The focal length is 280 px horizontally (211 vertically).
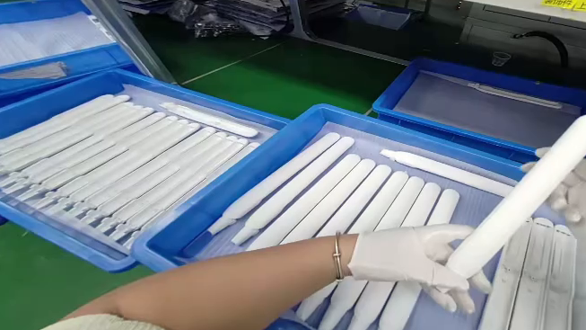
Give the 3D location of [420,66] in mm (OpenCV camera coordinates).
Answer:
(363, -382, 729)

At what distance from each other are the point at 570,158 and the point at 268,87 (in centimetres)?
111.8

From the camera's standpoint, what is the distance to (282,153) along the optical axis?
0.56 meters

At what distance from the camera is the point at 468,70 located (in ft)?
2.22

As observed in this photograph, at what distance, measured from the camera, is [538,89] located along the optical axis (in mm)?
597

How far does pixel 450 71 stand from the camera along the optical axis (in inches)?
27.66

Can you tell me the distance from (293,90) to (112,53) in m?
0.55

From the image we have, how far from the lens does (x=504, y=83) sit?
2.118 feet

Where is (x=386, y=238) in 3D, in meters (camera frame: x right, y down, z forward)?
(0.097, 0.101, 0.312)

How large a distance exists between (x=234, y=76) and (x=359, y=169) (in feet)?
2.93

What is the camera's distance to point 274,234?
18.90 inches

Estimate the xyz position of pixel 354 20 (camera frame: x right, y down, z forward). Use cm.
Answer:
(34.0, -122.1, 158.8)

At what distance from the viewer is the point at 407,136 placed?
1.755ft

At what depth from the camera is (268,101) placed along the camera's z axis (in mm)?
1229

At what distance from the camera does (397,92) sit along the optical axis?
0.70 metres
